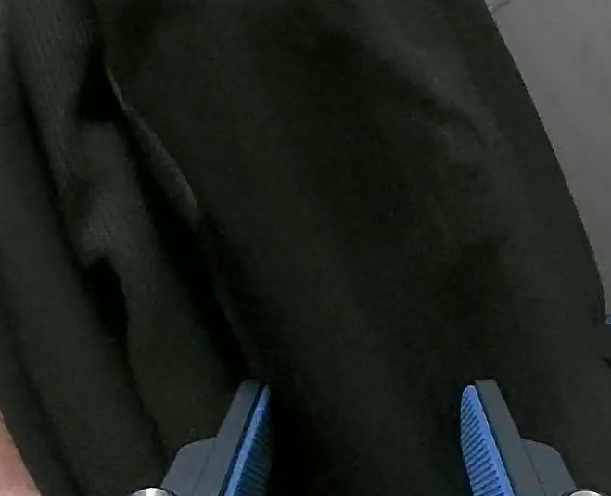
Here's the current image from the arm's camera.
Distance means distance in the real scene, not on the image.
How far are the spot at x=196, y=160 and the spot at x=211, y=479 from each other?
Answer: Around 68 mm
Find the distance between the spot at x=482, y=447 and the camera.
Answer: Around 95 mm
I need the actual distance from the spot at x=273, y=332 to the spot at x=482, y=447, not the on-screen one.
Answer: Around 50 mm
Compute the norm of the vector from the spot at x=40, y=320 to the spot at x=248, y=206.
Answer: Around 61 mm
How far from the camera would you say the spot at x=211, y=479 is?
Answer: Around 86 mm
Does the spot at x=248, y=206 fall at a range of less than 230 mm from the camera?
Answer: Yep
How far from the camera would you say the spot at x=196, y=160 is?
Answer: Around 123 mm
